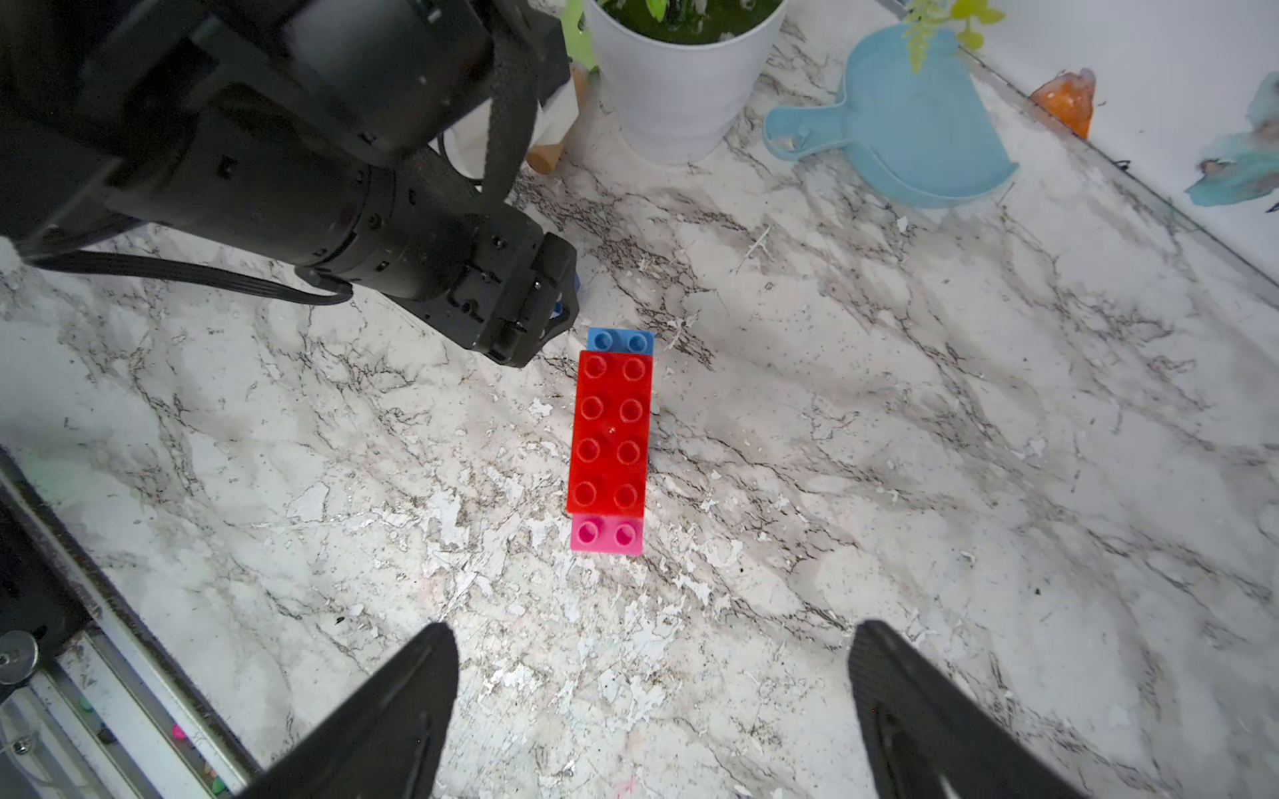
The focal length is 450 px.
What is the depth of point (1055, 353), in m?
0.332
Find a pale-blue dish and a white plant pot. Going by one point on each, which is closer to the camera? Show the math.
Pale-blue dish: at (900, 132), depth ≈ 34.9 cm
White plant pot: at (675, 75), depth ≈ 25.2 cm
Compare the depths: 25.2 < 34.9
Closer: white plant pot
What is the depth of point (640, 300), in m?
0.335
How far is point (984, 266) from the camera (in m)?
0.343
